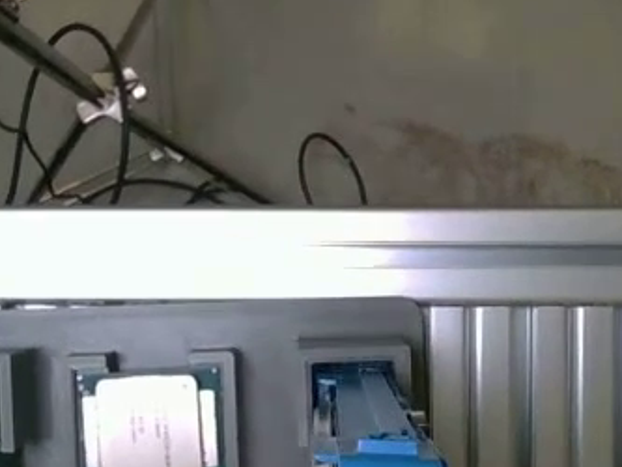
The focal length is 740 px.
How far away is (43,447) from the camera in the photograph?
27.7cm

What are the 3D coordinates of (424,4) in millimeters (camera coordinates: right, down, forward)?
(177, -354, 1160)

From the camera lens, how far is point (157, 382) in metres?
0.27

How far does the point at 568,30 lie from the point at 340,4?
0.36 metres

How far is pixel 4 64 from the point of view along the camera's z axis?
3.883 feet

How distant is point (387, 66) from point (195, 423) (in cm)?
96.0

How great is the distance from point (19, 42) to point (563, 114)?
856 millimetres

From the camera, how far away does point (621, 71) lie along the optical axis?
115.1 cm

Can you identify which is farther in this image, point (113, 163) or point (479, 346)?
point (113, 163)

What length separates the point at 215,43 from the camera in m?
1.15

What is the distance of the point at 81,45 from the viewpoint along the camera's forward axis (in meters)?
1.14

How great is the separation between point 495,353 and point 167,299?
0.429 ft

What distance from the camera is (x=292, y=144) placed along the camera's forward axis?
114.2 cm

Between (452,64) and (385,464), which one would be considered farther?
(452,64)

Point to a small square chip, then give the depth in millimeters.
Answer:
(150, 432), 264 millimeters

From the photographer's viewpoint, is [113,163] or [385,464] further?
[113,163]

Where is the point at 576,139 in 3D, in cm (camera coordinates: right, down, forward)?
(41.1, -14.5, 114.4)

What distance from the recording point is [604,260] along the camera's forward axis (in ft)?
0.94
